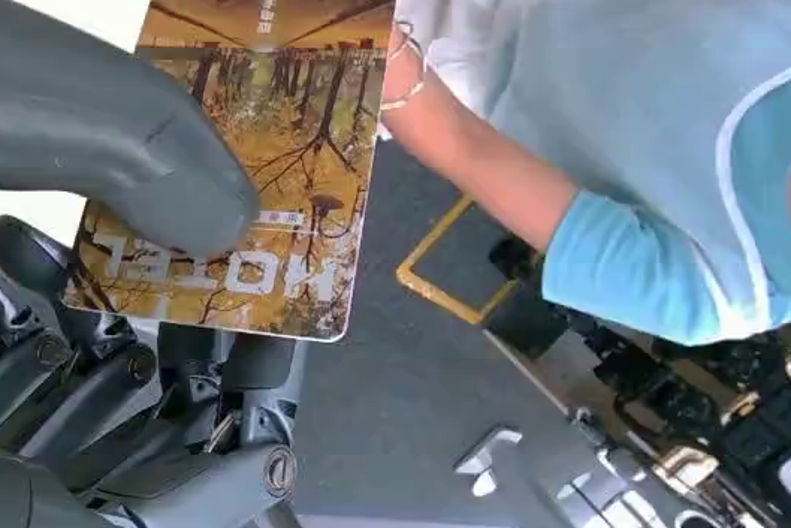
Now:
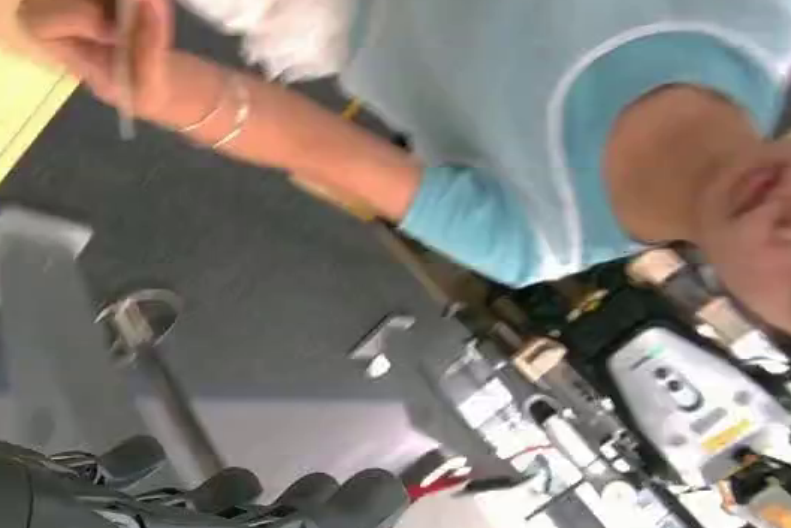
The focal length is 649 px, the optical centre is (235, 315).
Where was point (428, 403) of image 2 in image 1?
[545, 524]
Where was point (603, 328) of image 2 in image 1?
[763, 435]
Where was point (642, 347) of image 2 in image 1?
out of view
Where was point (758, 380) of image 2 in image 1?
out of view
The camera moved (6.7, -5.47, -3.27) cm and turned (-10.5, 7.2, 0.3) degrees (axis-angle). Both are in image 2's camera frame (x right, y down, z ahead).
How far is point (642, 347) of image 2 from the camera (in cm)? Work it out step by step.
Match in image 1: out of view, so can't triangulate
Depth by eye ≈ 165.0 cm
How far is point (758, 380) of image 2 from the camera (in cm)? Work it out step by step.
Match in image 1: out of view, so can't triangulate
Depth by eye ≈ 152.7 cm
